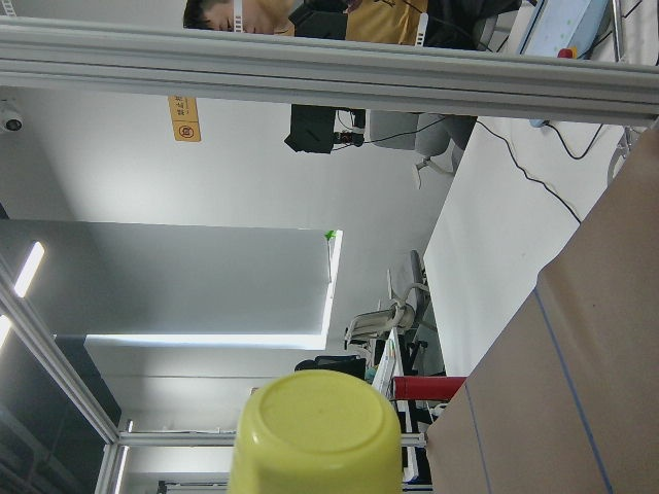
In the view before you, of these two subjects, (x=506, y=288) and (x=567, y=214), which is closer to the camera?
(x=567, y=214)

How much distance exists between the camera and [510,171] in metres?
1.178

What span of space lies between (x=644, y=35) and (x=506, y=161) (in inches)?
18.77

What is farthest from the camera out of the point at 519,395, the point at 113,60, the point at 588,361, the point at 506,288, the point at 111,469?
the point at 111,469

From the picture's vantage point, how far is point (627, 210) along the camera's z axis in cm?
62.1

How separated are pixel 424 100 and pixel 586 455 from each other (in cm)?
56.6

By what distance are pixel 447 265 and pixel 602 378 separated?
95.3 centimetres

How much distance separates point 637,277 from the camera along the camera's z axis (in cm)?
60.0

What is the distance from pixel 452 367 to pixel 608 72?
1179 mm

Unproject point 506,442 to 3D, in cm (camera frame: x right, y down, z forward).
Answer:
(34.5, 38.8, 93.7)

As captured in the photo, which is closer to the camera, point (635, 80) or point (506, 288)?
point (635, 80)

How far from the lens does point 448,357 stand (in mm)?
1561

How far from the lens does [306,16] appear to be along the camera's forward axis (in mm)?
1071

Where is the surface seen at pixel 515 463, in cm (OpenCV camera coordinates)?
(34.9, 41.2, 89.8)

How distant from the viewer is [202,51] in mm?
459

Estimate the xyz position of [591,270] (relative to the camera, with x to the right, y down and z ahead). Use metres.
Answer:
(0.379, 0.036, 0.692)

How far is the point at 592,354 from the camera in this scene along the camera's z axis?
0.685 meters

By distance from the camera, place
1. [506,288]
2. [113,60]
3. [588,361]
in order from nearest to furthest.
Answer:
[113,60] < [588,361] < [506,288]

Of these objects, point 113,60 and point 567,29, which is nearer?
point 113,60

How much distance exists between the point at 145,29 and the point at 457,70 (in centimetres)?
31.0

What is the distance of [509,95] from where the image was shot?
510 mm

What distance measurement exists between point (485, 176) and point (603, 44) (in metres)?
0.524

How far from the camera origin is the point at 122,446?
1.360m
